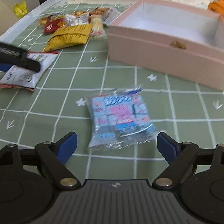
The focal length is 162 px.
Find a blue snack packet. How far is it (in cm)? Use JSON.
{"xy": [120, 117], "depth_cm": 18.8}
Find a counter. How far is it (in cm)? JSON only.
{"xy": [190, 134], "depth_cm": 17.7}
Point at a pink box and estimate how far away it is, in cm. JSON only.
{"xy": [170, 58], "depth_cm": 22.3}
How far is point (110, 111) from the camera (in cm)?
19.4
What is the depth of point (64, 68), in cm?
27.0
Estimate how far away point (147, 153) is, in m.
0.166
